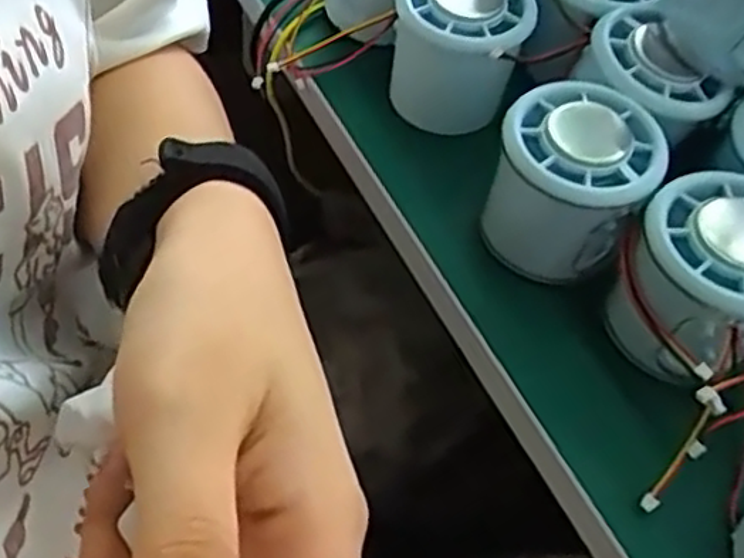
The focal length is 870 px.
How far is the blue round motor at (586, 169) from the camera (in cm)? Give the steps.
Endpoints: (572, 80), (572, 283)
True size ~ 7.6 cm
Apparent size = 283 - 80 = 203 px
Depth = focal length * true size / apparent size = 870 * 7.6 / 203 = 32.6 cm
